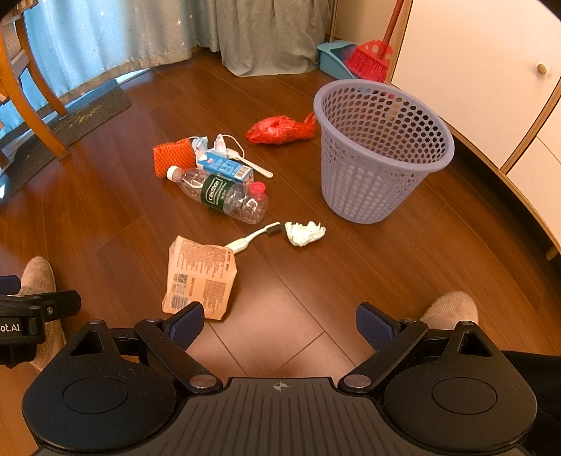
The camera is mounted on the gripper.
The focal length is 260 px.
Prompt: What is the depth value of the blue carton near (224, 167)? In cm, please. Spell it out.
Response: Forty-six centimetres.

Prompt: camera to the white toothbrush near (251, 237) distance pls
In cm, please. Spell it out.
Response: Forty-four centimetres.

Prompt: Checking: how far is the red plastic bag near (281, 130) from my camera right now? In cm, please. Spell it out.
Response: Fifty-one centimetres.

Prompt: Which lies at a shorter distance from the camera: the tan paper packet near (200, 277) or the point at (461, 193)?
Response: The tan paper packet near (200, 277).

Prompt: Quick one: depth of the crumpled tissue near (304, 233)? In cm, please. Spell it out.
Response: Forty-three centimetres.

Prompt: How far from the camera would you say the point at (244, 98) is? In cm, please. Spell it out.
Response: Sixty-five centimetres.

Prompt: how far the blue carton near (224, 167) from the white toothbrush near (251, 237)
In cm, please. Spell it out.
Response: Fourteen centimetres.

